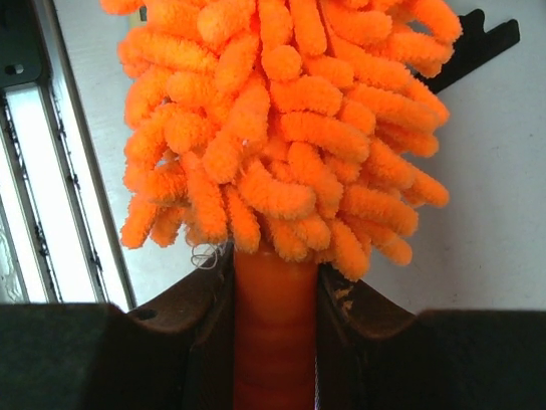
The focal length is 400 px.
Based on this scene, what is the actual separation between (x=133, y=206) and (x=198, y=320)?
0.128 ft

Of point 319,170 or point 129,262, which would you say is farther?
point 129,262

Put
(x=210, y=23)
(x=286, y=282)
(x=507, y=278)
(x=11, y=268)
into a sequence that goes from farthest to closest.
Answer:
(x=507, y=278), (x=11, y=268), (x=286, y=282), (x=210, y=23)

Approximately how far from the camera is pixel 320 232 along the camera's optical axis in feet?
0.306

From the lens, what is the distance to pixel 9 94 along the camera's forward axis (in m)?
0.265

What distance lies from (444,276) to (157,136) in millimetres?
286

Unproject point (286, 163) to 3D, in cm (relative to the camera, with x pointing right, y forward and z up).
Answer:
(0.3, 9.4, 1.0)

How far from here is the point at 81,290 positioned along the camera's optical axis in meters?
0.273

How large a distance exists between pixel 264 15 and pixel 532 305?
1.147ft

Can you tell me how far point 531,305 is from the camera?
0.328 metres

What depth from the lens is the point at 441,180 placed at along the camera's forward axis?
0.314m

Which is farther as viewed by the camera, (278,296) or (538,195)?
(538,195)

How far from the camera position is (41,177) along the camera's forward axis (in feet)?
0.882

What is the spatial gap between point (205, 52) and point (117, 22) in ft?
0.746

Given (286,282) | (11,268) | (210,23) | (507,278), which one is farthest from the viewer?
(507,278)

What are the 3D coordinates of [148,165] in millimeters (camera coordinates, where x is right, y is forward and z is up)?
(-30, 95, 9)

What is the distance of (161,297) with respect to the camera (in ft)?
0.291

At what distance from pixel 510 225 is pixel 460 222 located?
47mm

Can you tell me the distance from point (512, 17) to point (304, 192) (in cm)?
34.0

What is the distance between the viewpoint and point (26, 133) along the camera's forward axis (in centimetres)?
26.7

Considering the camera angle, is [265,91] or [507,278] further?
[507,278]

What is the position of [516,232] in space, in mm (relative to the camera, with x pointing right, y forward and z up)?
(203, 325, -23)

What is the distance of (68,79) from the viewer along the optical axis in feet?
0.888
